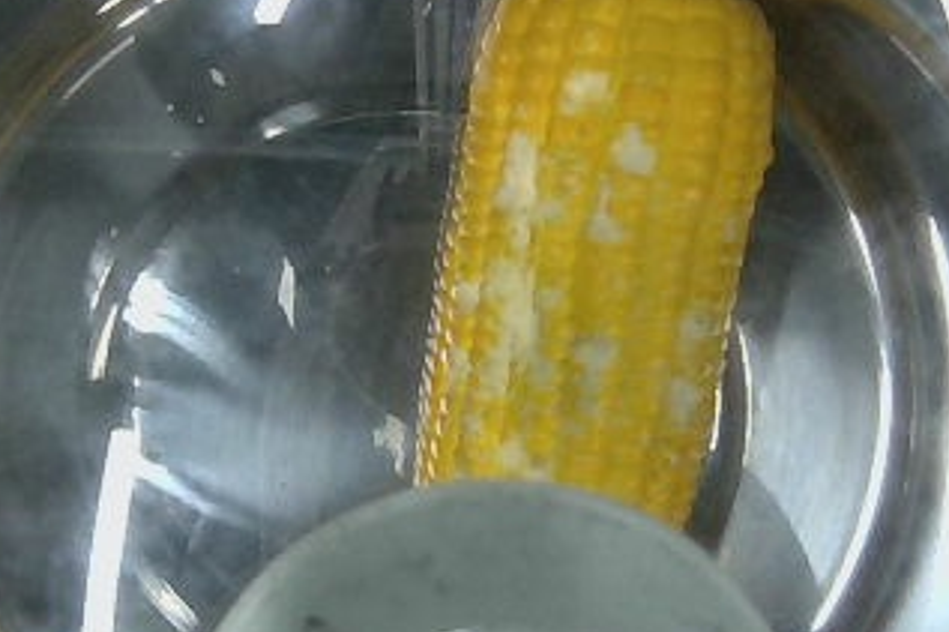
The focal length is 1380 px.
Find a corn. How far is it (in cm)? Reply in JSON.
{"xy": [612, 160], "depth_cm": 21.7}
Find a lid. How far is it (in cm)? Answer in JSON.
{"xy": [7, 310], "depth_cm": 26.8}
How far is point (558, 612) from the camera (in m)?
0.151
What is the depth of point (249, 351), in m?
0.287
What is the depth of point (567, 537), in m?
0.154
